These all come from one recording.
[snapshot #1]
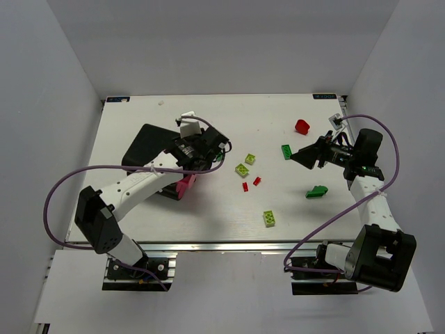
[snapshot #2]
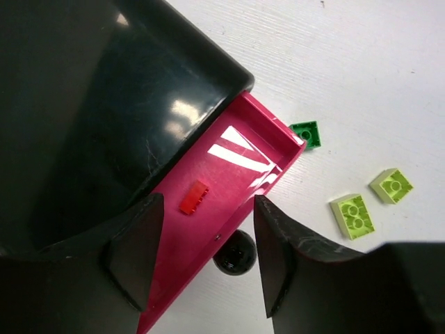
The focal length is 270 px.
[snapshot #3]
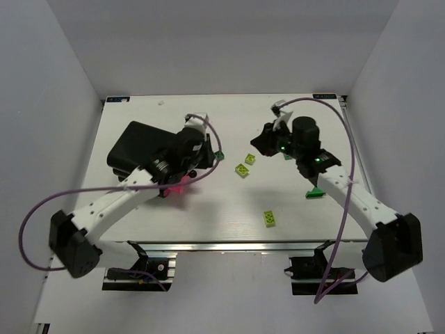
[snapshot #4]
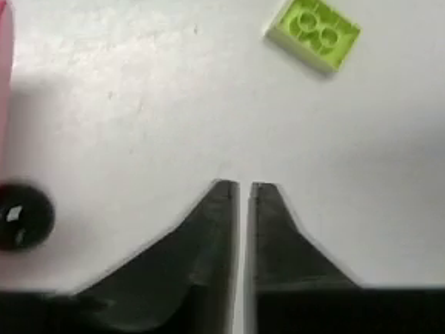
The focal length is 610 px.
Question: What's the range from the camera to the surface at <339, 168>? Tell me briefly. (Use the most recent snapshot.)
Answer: The depth of the surface at <339, 168> is 379 millimetres.

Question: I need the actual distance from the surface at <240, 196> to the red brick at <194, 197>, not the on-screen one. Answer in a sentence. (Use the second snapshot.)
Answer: Between the surface at <240, 196> and the red brick at <194, 197>, the distance is 33 millimetres.

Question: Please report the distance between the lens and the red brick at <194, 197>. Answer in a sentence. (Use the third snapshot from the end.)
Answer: Relative to the camera, the red brick at <194, 197> sits at a depth of 191 millimetres.

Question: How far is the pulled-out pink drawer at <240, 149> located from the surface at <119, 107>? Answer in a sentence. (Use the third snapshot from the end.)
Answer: The pulled-out pink drawer at <240, 149> and the surface at <119, 107> sit about 89 millimetres from each other.

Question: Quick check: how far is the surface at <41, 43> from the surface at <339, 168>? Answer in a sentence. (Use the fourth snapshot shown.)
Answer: distance from the surface at <41, 43> to the surface at <339, 168> is roughly 193 millimetres

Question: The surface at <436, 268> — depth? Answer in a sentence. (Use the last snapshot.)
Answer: Seen from the camera, the surface at <436, 268> lies at a depth of 390 millimetres.

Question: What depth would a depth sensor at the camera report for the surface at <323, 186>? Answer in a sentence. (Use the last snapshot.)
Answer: The range from the camera to the surface at <323, 186> is 377 millimetres.

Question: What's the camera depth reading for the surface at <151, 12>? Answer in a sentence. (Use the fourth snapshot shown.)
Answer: The range from the camera to the surface at <151, 12> is 359 millimetres.

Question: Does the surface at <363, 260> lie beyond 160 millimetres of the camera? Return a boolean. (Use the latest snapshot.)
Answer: True

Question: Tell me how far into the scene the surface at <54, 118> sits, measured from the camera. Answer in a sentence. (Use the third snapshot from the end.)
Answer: Looking through the camera, the surface at <54, 118> is about 155 millimetres away.

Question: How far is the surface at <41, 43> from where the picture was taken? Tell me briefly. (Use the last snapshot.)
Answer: The surface at <41, 43> is at a depth of 347 millimetres.

